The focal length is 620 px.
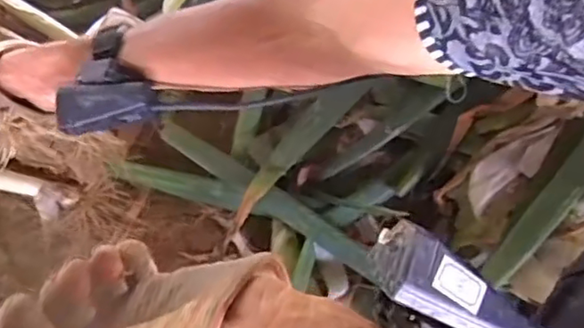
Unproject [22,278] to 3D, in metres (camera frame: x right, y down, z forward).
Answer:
(-0.311, 0.132, 0.699)

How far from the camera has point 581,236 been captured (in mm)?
670

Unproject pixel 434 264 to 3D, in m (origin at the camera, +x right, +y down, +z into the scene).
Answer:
(0.059, 0.041, 0.261)

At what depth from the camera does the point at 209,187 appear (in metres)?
0.745

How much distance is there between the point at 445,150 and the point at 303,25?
1.396 feet

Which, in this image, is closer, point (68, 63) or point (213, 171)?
point (68, 63)

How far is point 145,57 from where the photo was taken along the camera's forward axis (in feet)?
1.410

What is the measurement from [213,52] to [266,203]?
34.9cm

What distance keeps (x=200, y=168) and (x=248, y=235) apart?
101 millimetres

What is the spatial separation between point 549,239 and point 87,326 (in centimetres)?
54.7

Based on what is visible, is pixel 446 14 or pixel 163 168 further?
pixel 163 168

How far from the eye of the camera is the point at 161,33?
0.421m

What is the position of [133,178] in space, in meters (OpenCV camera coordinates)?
(-0.193, 0.018, 0.736)

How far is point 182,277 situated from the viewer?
0.302 m

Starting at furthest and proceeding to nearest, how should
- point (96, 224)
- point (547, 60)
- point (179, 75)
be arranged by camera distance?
1. point (96, 224)
2. point (179, 75)
3. point (547, 60)

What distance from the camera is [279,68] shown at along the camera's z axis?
1.298ft

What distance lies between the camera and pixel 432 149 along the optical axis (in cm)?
75.8

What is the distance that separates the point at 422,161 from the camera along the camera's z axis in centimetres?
76.1

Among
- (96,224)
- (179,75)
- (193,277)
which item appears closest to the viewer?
(193,277)

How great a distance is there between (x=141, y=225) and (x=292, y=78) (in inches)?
15.58

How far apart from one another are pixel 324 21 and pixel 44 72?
0.241m

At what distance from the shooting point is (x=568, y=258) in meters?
0.680

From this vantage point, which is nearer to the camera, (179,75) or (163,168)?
(179,75)
